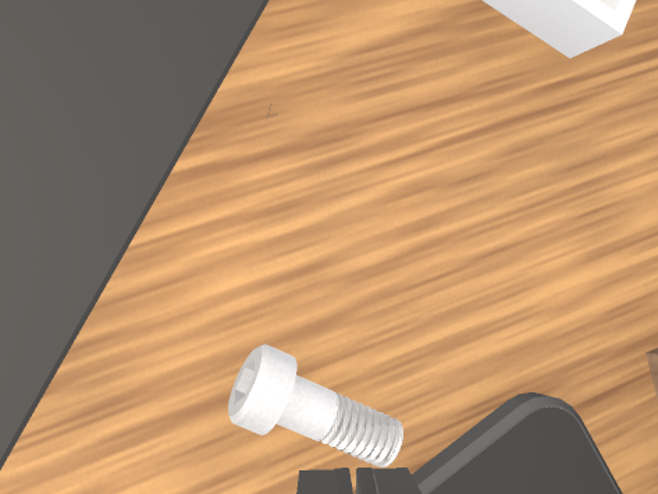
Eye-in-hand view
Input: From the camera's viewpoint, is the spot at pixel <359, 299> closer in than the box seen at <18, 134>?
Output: No.
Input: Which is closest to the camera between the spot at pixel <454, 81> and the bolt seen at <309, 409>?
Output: The bolt seen at <309, 409>, I think.
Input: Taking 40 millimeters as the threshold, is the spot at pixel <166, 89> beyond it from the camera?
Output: Yes.
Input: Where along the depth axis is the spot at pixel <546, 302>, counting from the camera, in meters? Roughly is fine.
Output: The depth is 0.16 meters.
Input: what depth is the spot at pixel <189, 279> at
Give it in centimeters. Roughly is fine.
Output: The spot at pixel <189, 279> sits about 13 centimeters away.
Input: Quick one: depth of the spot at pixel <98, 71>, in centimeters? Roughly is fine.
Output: 11 centimeters, roughly.
